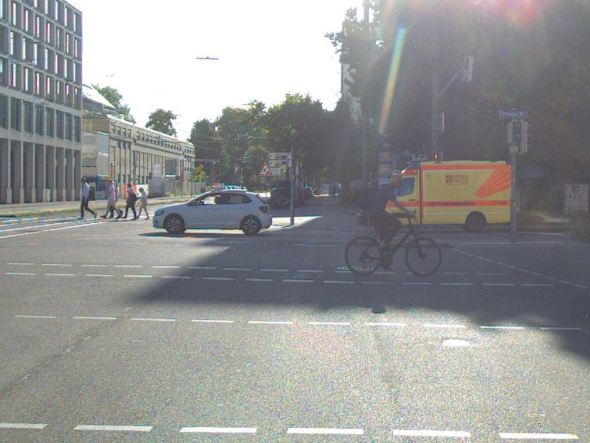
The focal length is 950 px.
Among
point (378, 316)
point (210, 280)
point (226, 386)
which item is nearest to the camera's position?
point (226, 386)

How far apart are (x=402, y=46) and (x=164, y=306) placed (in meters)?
37.6

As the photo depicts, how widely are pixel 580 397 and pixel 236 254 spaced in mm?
14969

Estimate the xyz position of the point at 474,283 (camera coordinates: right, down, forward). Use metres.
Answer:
(3.10, 1.02, 16.15)

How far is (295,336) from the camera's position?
10.3 metres

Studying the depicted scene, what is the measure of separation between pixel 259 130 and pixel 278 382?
7229 centimetres

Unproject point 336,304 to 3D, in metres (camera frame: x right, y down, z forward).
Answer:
(0.58, 1.10, 13.18)

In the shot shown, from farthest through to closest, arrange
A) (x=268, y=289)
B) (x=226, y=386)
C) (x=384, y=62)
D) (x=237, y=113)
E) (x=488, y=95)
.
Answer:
1. (x=237, y=113)
2. (x=384, y=62)
3. (x=488, y=95)
4. (x=268, y=289)
5. (x=226, y=386)

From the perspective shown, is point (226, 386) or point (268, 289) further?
point (268, 289)

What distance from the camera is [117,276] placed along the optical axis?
16.6m

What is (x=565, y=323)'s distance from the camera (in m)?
11.6

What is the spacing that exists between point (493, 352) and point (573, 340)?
49.4 inches

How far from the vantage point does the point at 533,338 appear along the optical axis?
10.3 m

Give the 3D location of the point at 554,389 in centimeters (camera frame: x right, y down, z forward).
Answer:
(210, 130, 757)

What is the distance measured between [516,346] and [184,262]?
10.7 meters

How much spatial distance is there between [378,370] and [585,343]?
9.95ft

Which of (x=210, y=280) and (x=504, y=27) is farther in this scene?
(x=504, y=27)

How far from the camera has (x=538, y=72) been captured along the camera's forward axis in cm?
4221

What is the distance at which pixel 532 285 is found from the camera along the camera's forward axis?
16.0 meters

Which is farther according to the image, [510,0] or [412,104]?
[412,104]

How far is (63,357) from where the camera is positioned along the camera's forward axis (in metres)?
8.89

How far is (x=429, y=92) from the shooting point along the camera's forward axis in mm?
45078

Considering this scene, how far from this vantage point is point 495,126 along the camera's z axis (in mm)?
43179
